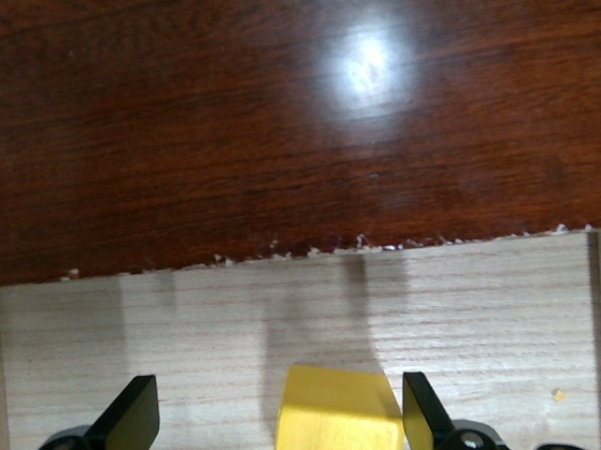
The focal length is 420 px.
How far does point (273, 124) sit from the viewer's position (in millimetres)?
121

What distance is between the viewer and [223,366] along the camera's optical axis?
0.207 m

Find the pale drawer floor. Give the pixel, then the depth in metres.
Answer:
(175, 314), 0.208 metres

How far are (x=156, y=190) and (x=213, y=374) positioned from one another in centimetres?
12.0

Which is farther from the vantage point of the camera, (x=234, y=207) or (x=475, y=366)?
(x=475, y=366)

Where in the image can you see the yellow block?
(339, 435)

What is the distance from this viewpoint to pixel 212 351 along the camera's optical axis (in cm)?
20.7

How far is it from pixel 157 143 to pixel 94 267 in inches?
1.61

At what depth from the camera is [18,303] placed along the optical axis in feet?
0.697

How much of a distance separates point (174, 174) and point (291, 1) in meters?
0.061

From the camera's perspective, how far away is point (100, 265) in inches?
4.78

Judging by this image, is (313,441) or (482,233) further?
(313,441)

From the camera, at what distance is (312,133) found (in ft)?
0.394

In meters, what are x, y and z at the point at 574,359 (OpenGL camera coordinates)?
(0.134, -0.066, -0.198)

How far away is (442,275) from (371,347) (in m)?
0.050

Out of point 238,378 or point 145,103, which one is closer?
point 145,103

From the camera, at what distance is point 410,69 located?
119 millimetres

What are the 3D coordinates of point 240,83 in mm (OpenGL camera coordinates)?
(-18, 41, -122)

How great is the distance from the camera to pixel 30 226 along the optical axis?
4.86 inches
